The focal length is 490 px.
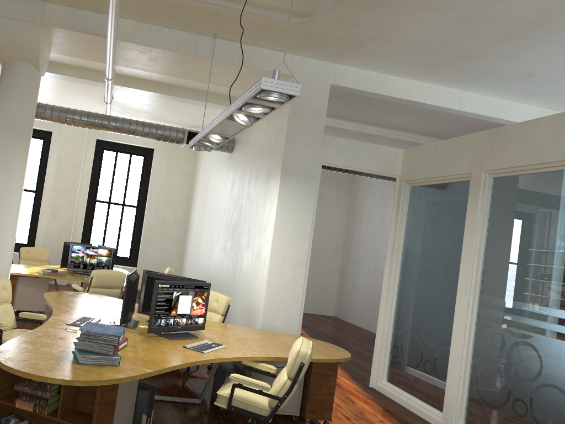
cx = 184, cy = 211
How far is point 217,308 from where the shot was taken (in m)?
6.71

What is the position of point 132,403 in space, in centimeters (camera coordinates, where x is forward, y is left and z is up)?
(410, 44, -161)

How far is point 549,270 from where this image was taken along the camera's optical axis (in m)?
4.59

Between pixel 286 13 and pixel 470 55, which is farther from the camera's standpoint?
pixel 470 55

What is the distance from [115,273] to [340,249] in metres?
8.51

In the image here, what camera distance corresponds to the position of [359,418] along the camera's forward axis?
18.1 ft

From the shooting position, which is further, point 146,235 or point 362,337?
point 146,235

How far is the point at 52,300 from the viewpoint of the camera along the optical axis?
5996mm

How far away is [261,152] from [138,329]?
12.6 ft

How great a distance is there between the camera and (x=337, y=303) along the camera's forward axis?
14.1m

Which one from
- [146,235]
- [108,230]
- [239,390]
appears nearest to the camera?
[239,390]

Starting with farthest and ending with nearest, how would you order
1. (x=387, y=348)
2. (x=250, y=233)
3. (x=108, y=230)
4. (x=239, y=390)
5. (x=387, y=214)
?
1. (x=108, y=230)
2. (x=387, y=214)
3. (x=250, y=233)
4. (x=387, y=348)
5. (x=239, y=390)

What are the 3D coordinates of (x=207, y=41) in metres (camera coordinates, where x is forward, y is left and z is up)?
(6.57, -0.31, 2.28)

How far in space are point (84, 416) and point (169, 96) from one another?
683 cm

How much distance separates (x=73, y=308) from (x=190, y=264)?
6.65 meters

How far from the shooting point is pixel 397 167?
276 inches

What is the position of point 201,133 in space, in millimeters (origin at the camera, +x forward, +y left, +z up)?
(5573, -193, 896)

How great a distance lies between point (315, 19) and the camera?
5549 mm

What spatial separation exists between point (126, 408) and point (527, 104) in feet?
24.1

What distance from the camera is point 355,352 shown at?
30.4ft

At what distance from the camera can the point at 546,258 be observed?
15.2ft

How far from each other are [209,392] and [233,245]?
3.29m

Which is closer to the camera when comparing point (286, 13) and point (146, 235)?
point (286, 13)
